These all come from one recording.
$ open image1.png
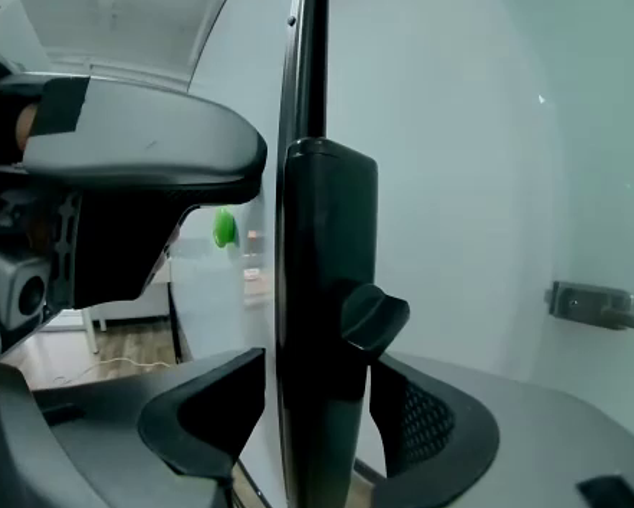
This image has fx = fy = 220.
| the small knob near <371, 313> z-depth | 7.5 centimeters |
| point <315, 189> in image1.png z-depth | 6.7 centimeters |
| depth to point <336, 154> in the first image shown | 6.8 centimeters |
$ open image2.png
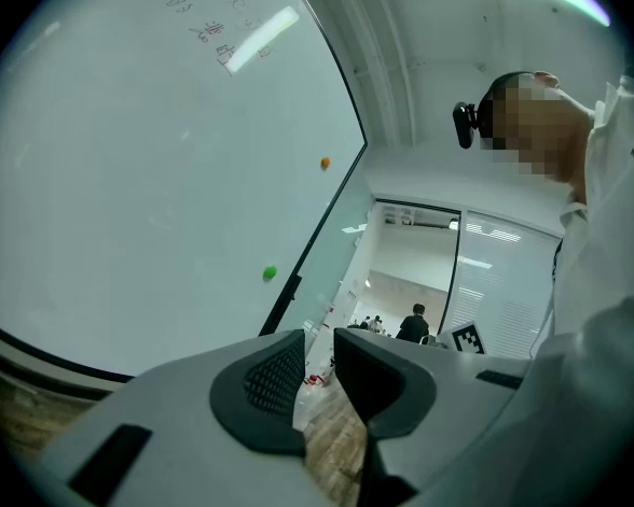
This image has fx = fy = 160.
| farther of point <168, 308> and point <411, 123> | point <411, 123> |
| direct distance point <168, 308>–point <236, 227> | 17.8 centimeters |
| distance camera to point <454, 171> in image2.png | 133.9 centimeters |
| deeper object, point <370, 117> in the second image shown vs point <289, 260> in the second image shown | point <370, 117> in the second image shown |
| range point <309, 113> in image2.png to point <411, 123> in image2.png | 200.4 centimeters |
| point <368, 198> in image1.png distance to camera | 7.6 centimeters |
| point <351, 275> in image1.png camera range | 7.4 centimeters |
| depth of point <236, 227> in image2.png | 26.9 centimeters |
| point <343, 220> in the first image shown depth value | 7.1 centimeters |
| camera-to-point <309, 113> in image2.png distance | 32.5 centimeters |
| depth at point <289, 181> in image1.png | 6.8 centimeters |
